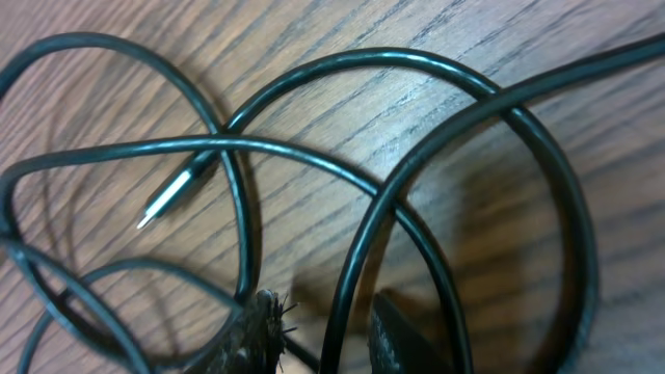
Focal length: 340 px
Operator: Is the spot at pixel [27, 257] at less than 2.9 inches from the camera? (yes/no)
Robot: No
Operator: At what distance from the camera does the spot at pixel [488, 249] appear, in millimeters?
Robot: 88
